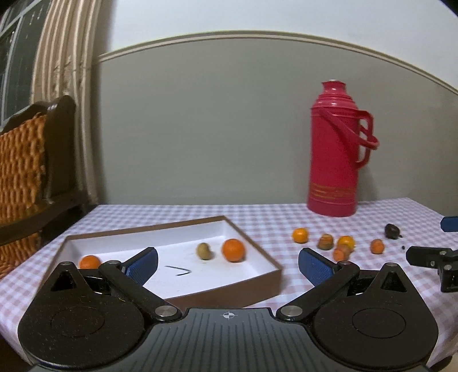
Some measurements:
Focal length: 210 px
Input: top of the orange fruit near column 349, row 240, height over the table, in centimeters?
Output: ~3.0 cm
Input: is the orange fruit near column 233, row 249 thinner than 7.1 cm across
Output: Yes
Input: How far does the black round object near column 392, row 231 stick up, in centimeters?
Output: ~2.9 cm
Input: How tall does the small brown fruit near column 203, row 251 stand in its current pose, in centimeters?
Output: ~2.9 cm
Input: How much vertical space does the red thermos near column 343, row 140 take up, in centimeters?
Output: ~34.5 cm
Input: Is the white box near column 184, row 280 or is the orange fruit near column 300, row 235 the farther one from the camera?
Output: The orange fruit
